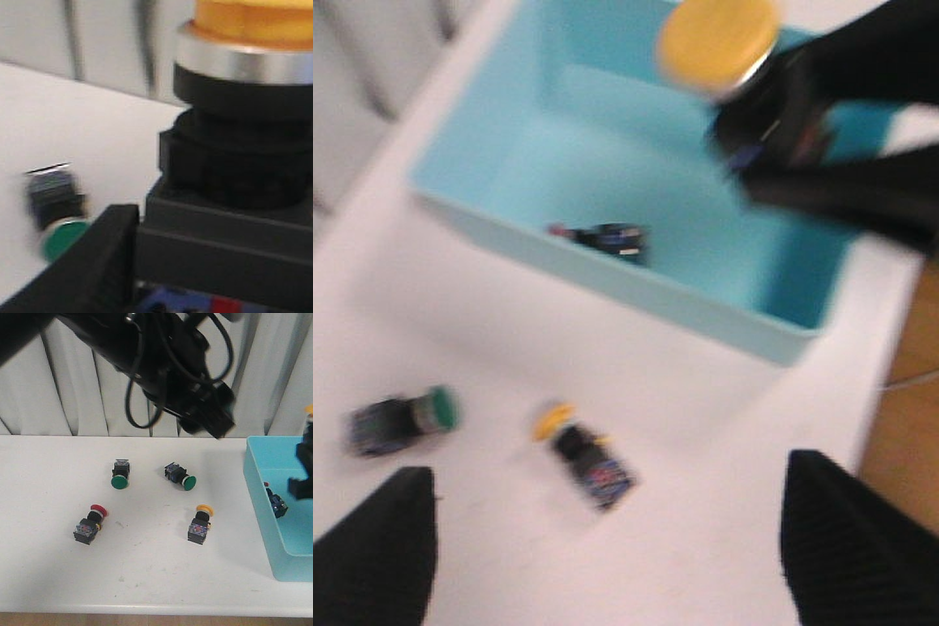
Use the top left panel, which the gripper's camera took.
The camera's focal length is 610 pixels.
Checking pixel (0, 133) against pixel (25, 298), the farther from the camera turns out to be pixel (0, 133).
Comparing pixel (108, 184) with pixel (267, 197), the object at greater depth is pixel (108, 184).
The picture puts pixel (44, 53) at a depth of 63.0 cm.
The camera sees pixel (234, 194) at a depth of 10.3 cm.
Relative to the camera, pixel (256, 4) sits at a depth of 9.0 cm.
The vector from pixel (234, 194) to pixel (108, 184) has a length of 44.0 cm.
